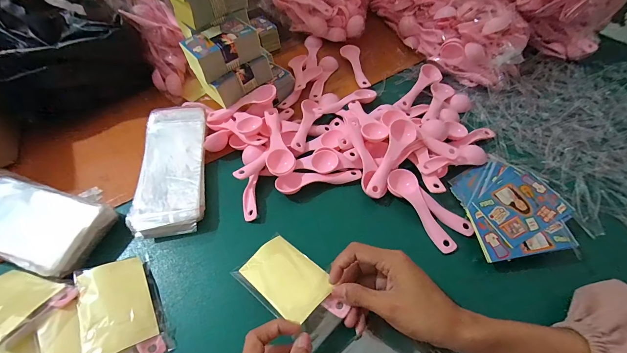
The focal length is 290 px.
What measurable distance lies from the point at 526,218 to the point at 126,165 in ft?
1.69

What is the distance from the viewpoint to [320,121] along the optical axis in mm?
444

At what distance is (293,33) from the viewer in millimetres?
570

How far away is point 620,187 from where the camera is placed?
0.35m

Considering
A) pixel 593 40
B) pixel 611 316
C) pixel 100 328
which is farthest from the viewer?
pixel 593 40

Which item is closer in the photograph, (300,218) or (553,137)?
(300,218)

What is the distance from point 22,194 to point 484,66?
0.65 meters

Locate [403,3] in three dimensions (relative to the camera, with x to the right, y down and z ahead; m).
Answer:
(0.168, -0.324, 0.535)

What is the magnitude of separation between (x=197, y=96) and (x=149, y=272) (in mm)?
298

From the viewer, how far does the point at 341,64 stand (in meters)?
0.52

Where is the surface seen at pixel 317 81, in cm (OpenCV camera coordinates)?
(0.7, -16.1, 48.4)

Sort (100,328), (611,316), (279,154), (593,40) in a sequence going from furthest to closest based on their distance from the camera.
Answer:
1. (593,40)
2. (279,154)
3. (100,328)
4. (611,316)

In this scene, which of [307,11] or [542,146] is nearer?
[542,146]

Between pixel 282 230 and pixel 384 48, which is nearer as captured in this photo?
pixel 282 230

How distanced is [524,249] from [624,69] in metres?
0.43

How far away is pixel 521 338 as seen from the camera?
0.22 metres

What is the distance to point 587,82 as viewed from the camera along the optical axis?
46.7 cm

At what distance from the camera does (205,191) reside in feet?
1.25

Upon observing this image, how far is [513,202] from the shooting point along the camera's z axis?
0.32 meters

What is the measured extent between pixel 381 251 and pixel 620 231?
0.963 feet

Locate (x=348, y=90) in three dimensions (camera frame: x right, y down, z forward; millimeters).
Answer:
(60, -149, 494)

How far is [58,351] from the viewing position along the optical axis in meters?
0.26

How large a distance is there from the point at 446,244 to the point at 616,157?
271 millimetres
